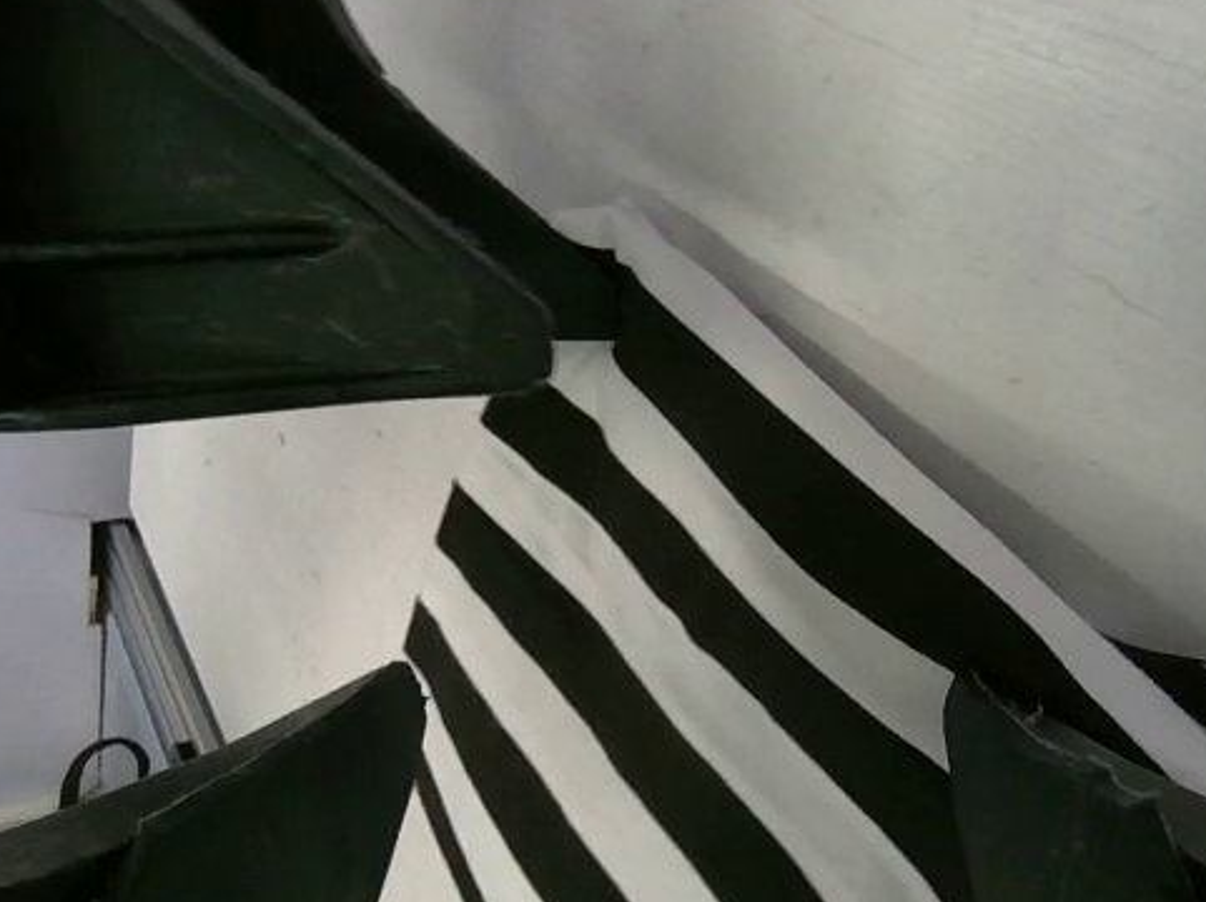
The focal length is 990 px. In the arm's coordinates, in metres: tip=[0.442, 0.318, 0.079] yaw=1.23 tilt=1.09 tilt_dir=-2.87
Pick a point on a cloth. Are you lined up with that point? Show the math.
Cloth: pixel (703, 612)
Where the gripper would land if lowered vertically: (879, 663)
Gap right in the picture ≈ -0.048 m
Gap up in the picture ≈ 0.005 m
Picture right, in the arm's axes = (cos(yaw), sin(yaw)) = (cos(1.23), sin(1.23)) = (0.334, 0.942)
Picture up, in the arm's axes = (-sin(yaw), cos(yaw)) = (-0.942, 0.334)
Move = gap right · picture right + gap up · picture up = -0.048 · (0.334, 0.942) + 0.005 · (-0.942, 0.334) = (-0.021, -0.044) m
New position = tip + move = (0.442, 0.318) + (-0.021, -0.044) = (0.421, 0.274) m
Length of the move = √((-0.021)² + (-0.044)²) = 0.049 m
Lined up (within 0.02 m)? 0.049 ≥ 0.02, so no
